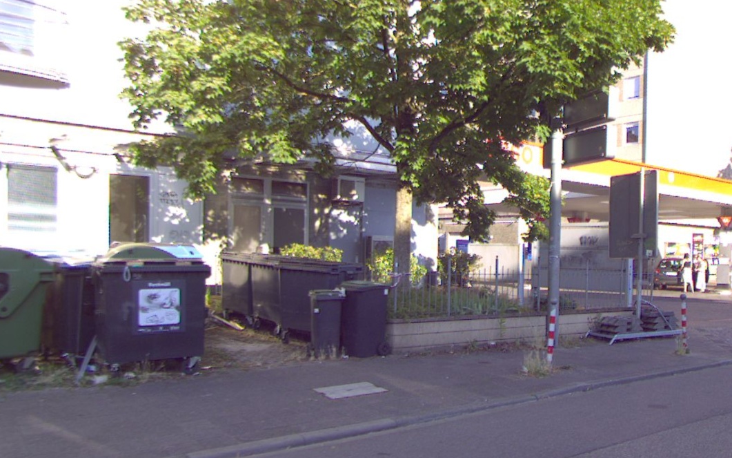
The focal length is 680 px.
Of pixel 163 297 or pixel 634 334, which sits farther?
pixel 634 334

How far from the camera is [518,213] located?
14526 mm

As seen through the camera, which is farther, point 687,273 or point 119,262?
point 687,273

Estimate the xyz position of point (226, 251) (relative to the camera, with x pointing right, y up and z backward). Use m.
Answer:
(-2.56, -0.43, -13.21)

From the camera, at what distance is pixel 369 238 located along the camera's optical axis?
57.5 feet

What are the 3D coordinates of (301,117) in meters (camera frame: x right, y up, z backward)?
(-1.21, 2.10, -13.79)

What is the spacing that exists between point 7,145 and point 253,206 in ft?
16.0

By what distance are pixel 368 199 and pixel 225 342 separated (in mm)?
7825

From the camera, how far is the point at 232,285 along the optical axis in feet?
42.4

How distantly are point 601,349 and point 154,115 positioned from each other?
7.96 meters

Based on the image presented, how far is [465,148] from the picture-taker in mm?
12617

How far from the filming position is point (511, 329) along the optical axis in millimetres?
11328

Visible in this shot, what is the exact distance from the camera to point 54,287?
882 centimetres

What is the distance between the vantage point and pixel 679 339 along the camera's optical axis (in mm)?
12236

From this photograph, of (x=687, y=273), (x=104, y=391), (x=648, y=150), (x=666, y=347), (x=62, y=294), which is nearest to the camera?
(x=104, y=391)

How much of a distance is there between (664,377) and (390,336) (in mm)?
3927

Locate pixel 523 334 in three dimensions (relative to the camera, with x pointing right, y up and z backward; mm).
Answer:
(2694, -1721, -11422)

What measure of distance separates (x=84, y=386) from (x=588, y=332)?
8.43 meters

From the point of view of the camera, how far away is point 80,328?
859 centimetres

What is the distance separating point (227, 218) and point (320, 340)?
6628 mm

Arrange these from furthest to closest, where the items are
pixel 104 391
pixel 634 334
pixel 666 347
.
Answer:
pixel 634 334 > pixel 666 347 > pixel 104 391

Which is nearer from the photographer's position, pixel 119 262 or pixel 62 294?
pixel 119 262

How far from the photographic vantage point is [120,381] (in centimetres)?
797
